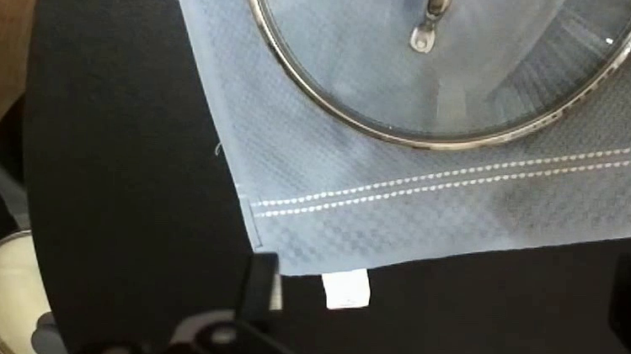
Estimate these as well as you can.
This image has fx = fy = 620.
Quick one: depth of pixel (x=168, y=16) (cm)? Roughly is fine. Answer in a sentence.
In this image, the depth of pixel (x=168, y=16) is roughly 41 cm.
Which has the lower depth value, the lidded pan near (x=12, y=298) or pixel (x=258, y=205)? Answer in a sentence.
Comparing the lidded pan near (x=12, y=298) with pixel (x=258, y=205), the nearer to the camera is pixel (x=258, y=205).
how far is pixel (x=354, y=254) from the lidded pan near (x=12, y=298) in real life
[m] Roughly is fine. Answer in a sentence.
Pixel (x=354, y=254) lies at a distance from the lidded pan near (x=12, y=298) of about 0.48 m.
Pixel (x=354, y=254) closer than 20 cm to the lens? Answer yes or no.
No
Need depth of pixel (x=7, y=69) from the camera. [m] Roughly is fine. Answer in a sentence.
Pixel (x=7, y=69) has a depth from the camera of 1.32 m.
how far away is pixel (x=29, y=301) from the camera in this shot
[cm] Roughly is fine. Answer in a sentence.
From the viewpoint of this photo, pixel (x=29, y=301) is 72 cm away.
